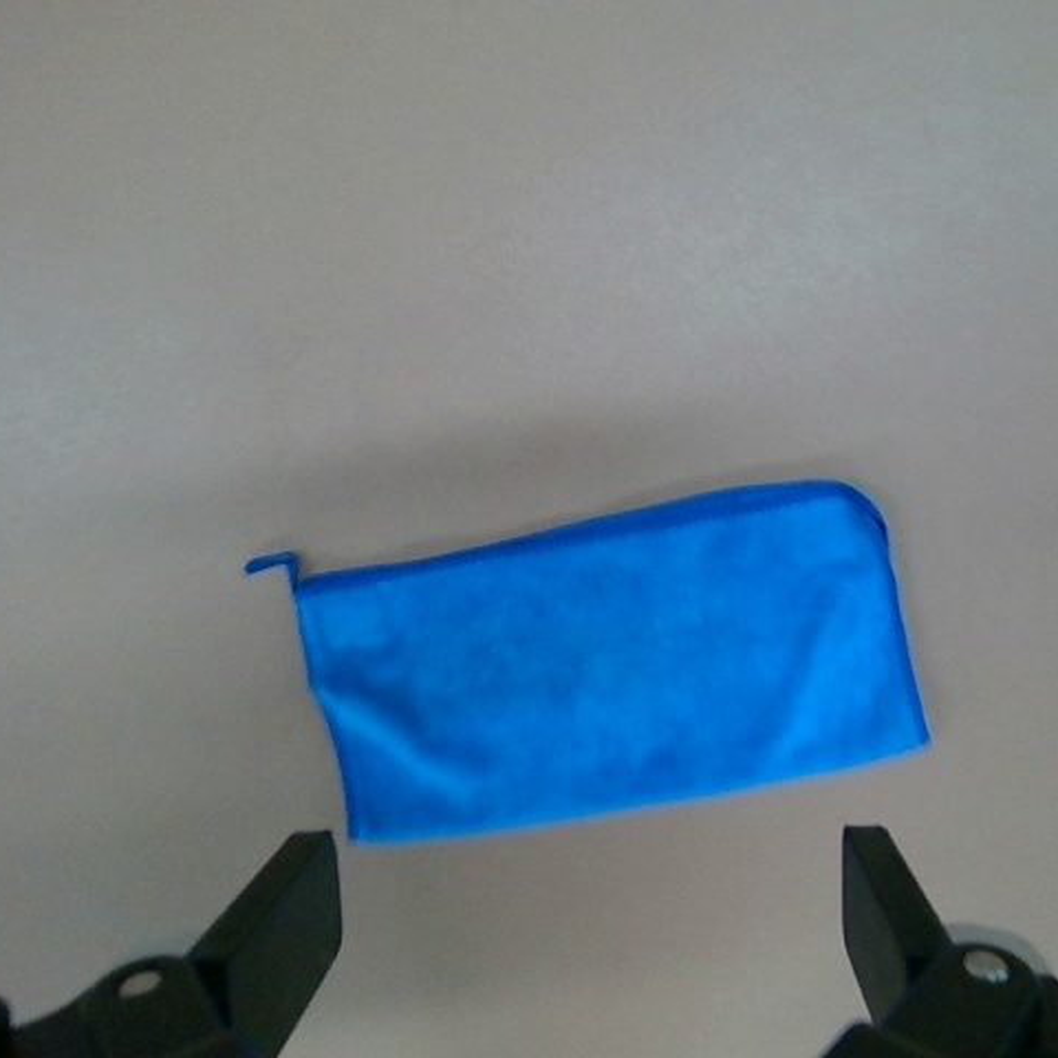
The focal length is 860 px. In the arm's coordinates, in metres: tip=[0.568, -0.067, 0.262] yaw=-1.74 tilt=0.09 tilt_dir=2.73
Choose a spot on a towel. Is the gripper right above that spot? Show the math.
Towel: at (622, 686)
Where the gripper would land: (629, 553)
Offset right in the image ≈ -0.005 m
Offset up in the image ≈ -0.068 m
Image right, in the arm's axes = (cos(yaw), sin(yaw)) = (cos(-1.74), sin(-1.74)) = (-0.168, -0.986)
Image up, in the arm's axes = (-sin(yaw), cos(yaw)) = (0.986, -0.168)
Move = offset right * image right + offset up * image up = -0.005 * (-0.168, -0.986) + (-0.068) * (0.986, -0.168) = (-0.066, 0.016) m
Goal = tip + move = (0.568, -0.067) + (-0.066, 0.016) = (0.502, -0.051) m
Distance to move = sqrt((-0.066)^2 + 0.016^2) = 0.068 m
Lined up (within 0.02 m)? 0.068 >= 0.02, so no
